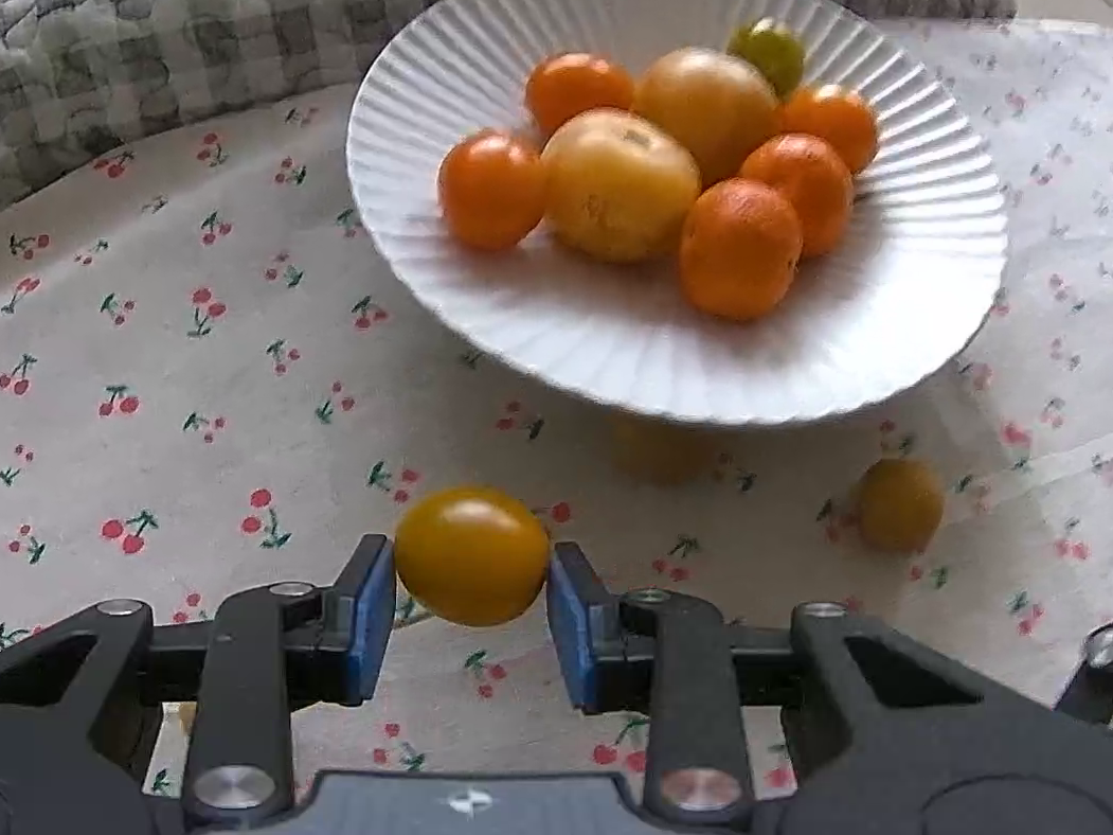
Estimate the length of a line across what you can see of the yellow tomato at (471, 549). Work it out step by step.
Real size ≈ 2.7 cm
Endpoints: (457, 623), (484, 487)
Size in pixels = sqrt((484 - 457)^2 + (623 - 487)^2) = 139 px
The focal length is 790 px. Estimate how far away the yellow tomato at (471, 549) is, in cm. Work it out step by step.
Depth = focal length * real size / size in pixels = 790 * 2.7 / 139 = 15.3 cm
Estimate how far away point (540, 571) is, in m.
0.149
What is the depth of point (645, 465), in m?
0.208
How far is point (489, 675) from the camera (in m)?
0.185
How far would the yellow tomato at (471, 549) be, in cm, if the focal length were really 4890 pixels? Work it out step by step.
Depth = focal length * real size / size in pixels = 4890 * 2.7 / 139 = 95.0 cm
